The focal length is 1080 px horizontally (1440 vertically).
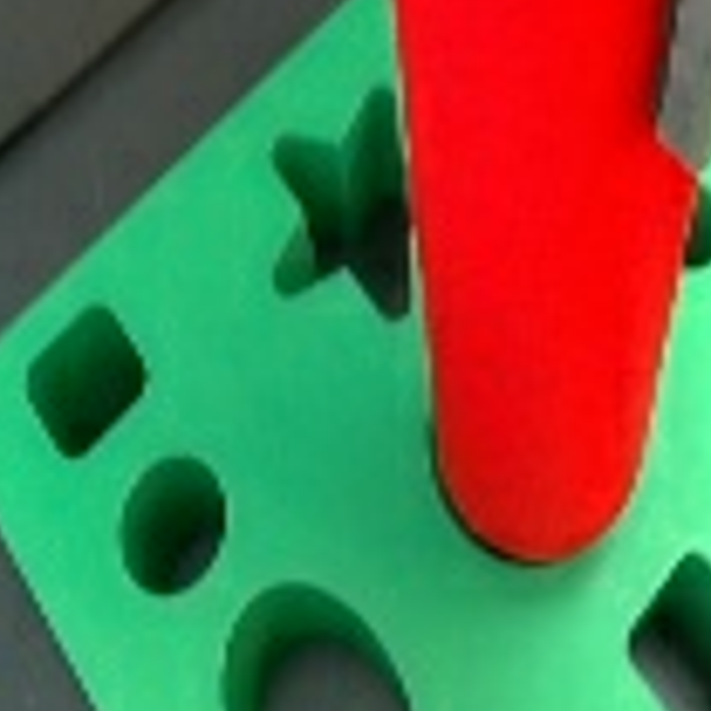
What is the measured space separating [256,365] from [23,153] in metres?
0.137

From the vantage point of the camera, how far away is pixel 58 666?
1.056 feet

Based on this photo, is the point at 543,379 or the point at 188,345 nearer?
the point at 543,379

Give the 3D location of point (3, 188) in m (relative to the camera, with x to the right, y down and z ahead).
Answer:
(-0.118, -0.043, 0.374)

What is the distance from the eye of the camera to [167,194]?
1.001ft

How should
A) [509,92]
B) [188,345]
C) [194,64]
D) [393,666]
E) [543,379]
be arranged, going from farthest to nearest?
[194,64] → [188,345] → [393,666] → [543,379] → [509,92]

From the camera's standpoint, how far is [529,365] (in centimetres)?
18.9

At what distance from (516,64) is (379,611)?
15.2cm

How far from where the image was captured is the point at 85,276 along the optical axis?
30.1cm

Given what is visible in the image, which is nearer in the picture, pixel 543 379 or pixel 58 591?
pixel 543 379

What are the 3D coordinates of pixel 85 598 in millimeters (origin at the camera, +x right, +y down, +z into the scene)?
(-64, 43, 275)

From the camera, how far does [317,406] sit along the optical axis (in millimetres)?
283

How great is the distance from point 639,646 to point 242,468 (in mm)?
118

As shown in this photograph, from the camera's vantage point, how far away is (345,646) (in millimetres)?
311

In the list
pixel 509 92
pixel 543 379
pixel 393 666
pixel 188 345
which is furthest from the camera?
pixel 188 345

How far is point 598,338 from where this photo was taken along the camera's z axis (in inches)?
7.13

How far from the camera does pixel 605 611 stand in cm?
26.0

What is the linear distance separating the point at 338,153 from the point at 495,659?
115mm

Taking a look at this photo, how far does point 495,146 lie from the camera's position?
0.147 metres

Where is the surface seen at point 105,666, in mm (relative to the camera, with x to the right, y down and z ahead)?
(-58, 54, 269)

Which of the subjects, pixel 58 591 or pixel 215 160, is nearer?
pixel 58 591

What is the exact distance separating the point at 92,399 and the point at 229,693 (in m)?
0.083

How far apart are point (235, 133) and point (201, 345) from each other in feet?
0.159
